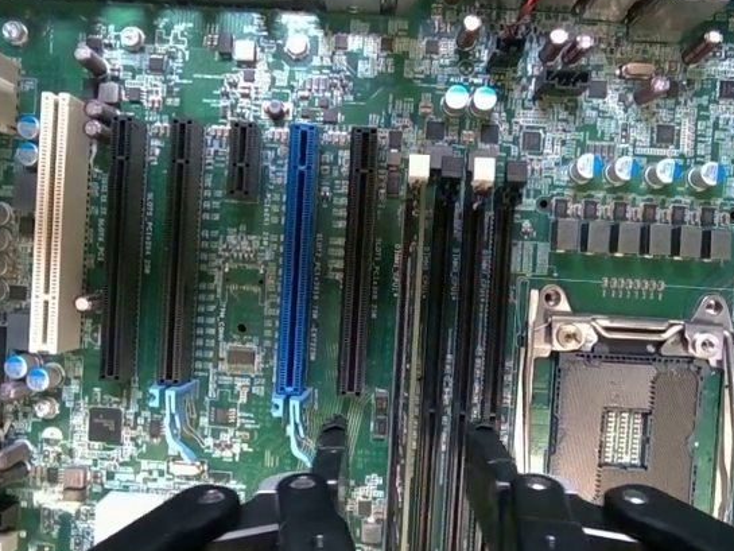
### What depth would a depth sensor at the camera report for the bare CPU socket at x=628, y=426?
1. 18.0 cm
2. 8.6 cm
1

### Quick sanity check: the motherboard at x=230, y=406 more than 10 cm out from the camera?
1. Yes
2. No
1

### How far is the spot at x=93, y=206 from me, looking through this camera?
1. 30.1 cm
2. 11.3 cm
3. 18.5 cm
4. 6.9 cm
3

